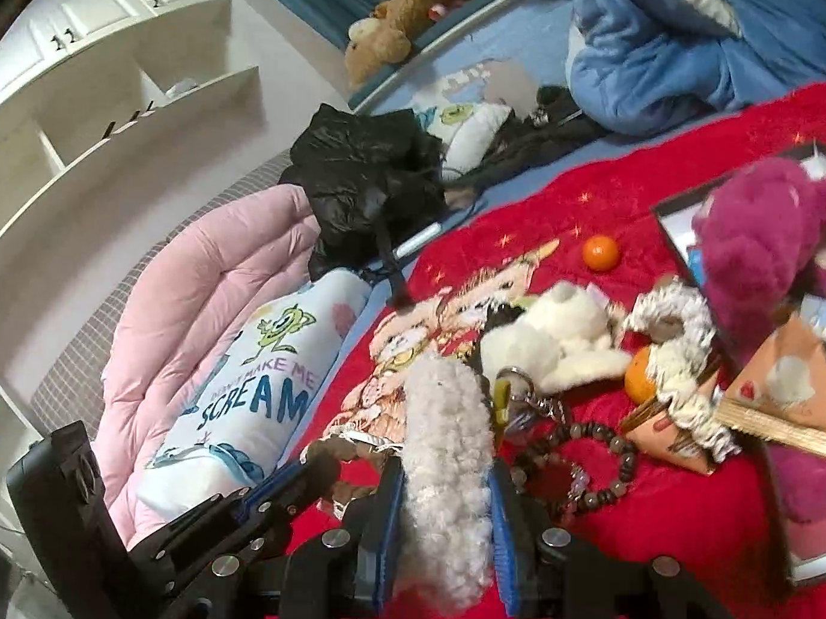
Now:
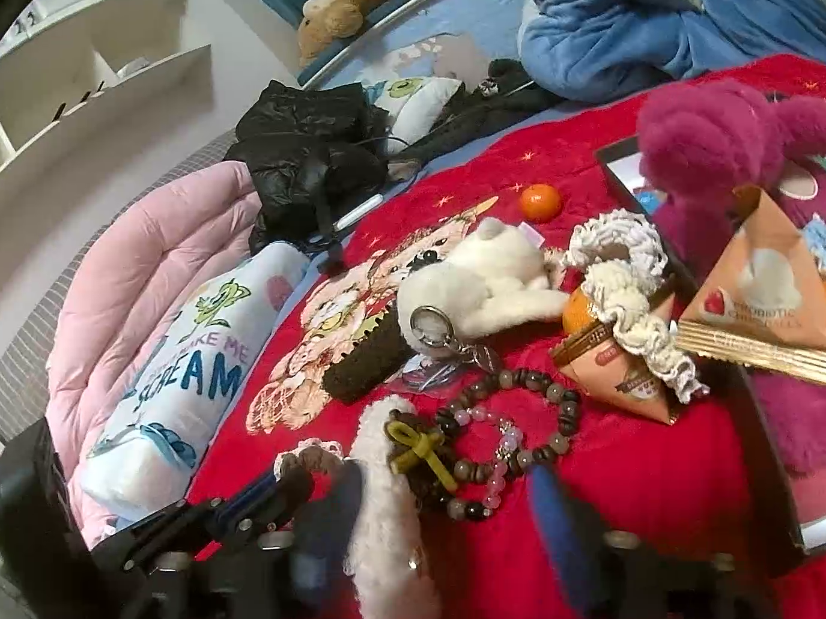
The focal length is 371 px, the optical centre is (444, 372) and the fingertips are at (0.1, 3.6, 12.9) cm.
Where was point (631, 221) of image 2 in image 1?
[686, 296]
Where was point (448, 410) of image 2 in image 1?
[526, 455]
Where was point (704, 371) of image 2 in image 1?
[737, 436]
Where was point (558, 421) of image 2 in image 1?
[619, 470]
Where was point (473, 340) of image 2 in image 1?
[549, 395]
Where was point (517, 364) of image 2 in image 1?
[584, 417]
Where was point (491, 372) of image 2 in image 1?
[563, 424]
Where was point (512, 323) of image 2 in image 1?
[582, 382]
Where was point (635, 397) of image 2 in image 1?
[682, 455]
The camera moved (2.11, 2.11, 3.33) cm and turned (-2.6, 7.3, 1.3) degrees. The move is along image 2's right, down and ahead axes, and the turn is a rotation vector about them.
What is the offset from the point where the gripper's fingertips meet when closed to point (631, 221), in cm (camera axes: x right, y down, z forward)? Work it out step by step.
Match in image 1: (686, 296)
Lens distortion: too large to triangulate
Depth ≈ 15.8 cm
Right of the camera ≈ 9.4 cm
Down from the camera ≈ -7.6 cm
From the fingertips = (right, down, depth) - fingertips = (9.4, -7.6, 15.8) - (0.1, 3.6, 12.9) = (9.3, -11.2, 2.9) cm
Between the fingers? no
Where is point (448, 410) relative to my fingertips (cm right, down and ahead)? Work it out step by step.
Match in image 1: (526, 455)
Lens distortion: too large to triangulate
Depth ≈ 19.8 cm
Right of the camera = (x - centre x) * depth / focal length = (448 - 444) * 19.8 / 371 = 0.2 cm
Down from the camera = (y - centre y) * depth / focal length = (410 - 372) * 19.8 / 371 = 2.0 cm
From the fingertips = (right, down, depth) - fingertips = (0.2, 2.0, 19.8) - (0.1, 3.6, 12.9) = (0.1, -1.6, 6.9) cm
Between the fingers? no
